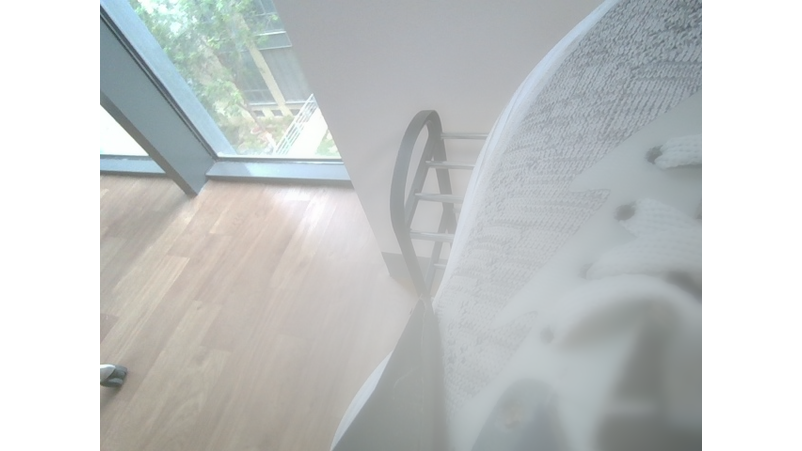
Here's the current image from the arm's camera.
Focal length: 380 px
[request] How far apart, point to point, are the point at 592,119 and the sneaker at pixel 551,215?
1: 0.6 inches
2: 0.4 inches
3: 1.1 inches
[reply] 3
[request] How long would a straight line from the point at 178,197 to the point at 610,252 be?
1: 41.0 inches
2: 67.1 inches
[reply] 2
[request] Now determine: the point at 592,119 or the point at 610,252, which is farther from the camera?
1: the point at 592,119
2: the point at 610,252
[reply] 1
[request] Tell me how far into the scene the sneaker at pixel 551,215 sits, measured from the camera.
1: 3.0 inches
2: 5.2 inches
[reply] 1
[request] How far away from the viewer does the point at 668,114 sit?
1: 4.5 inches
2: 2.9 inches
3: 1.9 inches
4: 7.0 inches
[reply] 2
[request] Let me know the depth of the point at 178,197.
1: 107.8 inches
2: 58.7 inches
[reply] 2
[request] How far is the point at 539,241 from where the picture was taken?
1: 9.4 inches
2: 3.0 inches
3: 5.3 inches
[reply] 2
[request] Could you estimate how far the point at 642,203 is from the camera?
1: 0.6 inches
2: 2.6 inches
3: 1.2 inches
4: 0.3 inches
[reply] 2
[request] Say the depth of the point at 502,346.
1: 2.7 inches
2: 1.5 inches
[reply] 1
